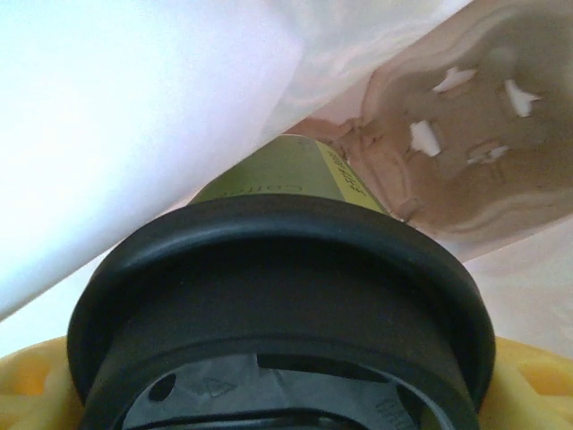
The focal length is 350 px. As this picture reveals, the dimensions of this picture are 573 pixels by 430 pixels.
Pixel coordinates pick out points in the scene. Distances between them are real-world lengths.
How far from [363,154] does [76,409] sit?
0.438 ft

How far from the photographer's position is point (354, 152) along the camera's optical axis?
157 mm

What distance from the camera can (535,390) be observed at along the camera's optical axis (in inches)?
2.41

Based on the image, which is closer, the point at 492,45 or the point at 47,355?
the point at 47,355

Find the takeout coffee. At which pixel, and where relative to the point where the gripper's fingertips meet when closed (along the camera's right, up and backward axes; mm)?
[295,175], offset (1, 44, 11)

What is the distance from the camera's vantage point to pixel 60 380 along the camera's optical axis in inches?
2.51

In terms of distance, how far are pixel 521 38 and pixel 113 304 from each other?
162 millimetres

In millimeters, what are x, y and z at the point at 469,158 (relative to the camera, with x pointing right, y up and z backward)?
(77, 23, -149)

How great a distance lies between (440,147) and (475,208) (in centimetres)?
3.2

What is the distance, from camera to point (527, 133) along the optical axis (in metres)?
0.144

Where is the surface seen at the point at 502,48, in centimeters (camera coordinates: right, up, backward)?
(8.3, 6.4, -13.6)

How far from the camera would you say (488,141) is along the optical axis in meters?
0.146

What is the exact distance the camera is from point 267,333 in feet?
0.150

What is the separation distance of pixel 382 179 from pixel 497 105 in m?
0.054

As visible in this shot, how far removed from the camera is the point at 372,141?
15.5cm

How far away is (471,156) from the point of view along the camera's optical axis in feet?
0.487

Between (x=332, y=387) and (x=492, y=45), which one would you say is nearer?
(x=332, y=387)
